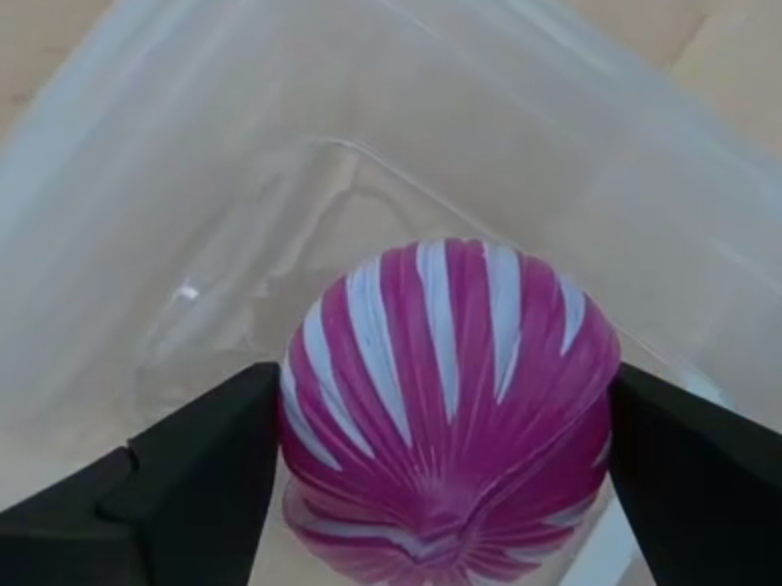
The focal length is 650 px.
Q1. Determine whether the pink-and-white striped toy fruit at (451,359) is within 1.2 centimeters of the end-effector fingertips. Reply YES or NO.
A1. NO

